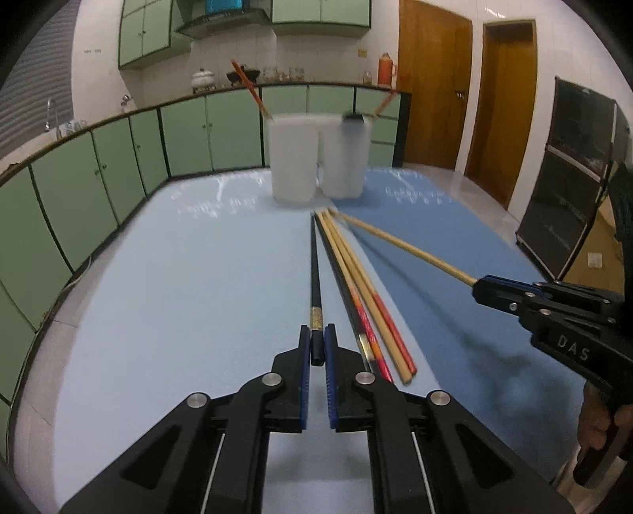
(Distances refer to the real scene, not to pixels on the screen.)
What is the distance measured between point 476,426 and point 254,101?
6.811 feet

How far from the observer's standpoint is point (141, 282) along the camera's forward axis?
0.213 meters

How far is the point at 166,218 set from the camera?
31.4cm

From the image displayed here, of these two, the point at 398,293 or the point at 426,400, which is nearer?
the point at 426,400

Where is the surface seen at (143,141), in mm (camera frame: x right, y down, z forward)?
(-1370, -1014, 1362)

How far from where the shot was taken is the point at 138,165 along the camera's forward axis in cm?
137.0

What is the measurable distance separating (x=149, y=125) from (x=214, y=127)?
58.8 centimetres

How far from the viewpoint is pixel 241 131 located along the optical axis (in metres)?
1.690

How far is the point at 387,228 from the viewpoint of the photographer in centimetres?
30.0

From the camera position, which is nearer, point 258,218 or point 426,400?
point 426,400

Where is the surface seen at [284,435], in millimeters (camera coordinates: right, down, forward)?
(-19, 101, 121)

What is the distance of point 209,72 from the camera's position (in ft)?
4.825

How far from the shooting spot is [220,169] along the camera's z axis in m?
1.898

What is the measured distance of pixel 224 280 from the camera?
22.2 cm

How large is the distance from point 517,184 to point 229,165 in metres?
2.587

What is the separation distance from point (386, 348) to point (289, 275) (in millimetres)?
112

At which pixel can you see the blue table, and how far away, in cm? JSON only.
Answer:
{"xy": [158, 297], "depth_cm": 20.0}

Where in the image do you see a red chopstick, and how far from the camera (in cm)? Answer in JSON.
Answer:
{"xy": [251, 89], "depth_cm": 23.4}
